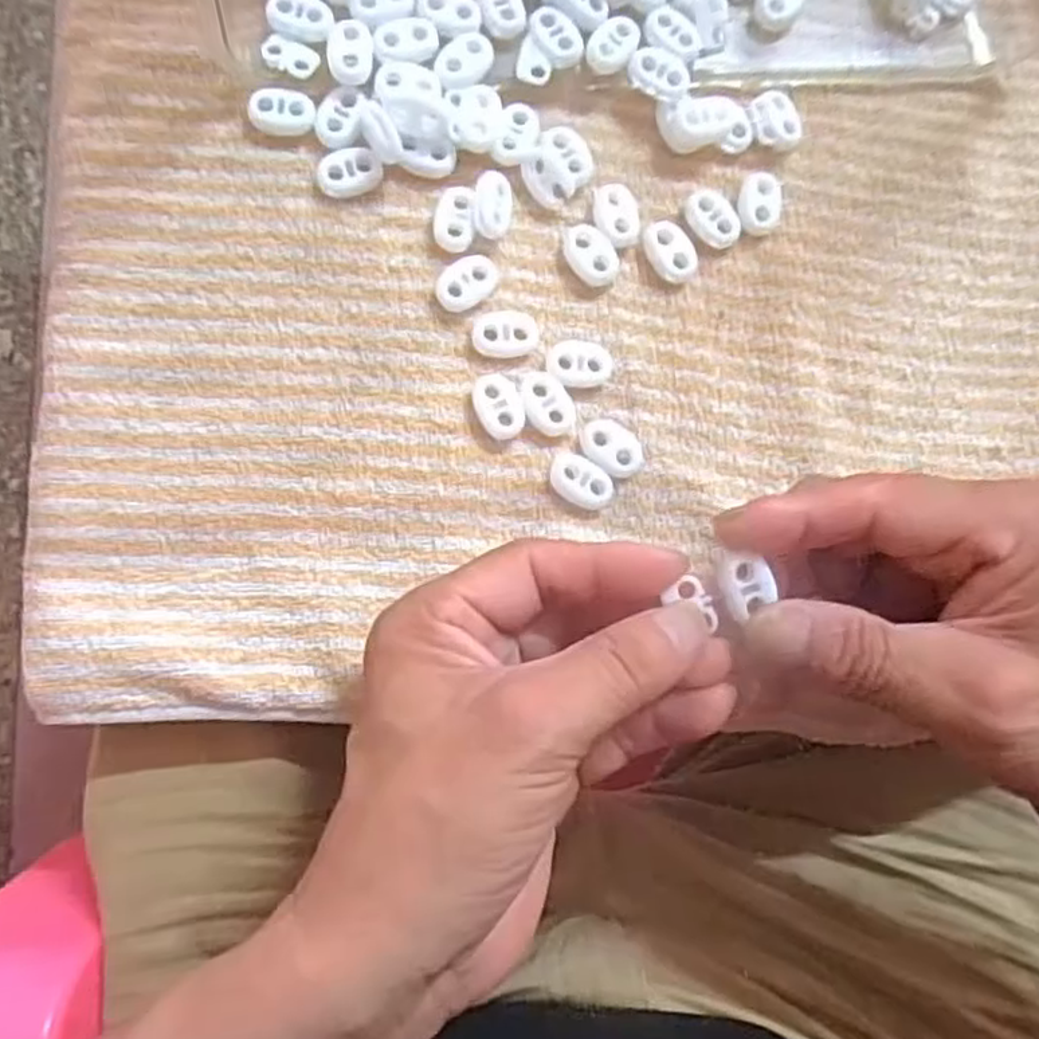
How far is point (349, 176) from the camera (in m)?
0.296
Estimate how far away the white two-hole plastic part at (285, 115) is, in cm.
29.8
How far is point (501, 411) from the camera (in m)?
0.293
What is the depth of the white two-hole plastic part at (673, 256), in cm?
30.8
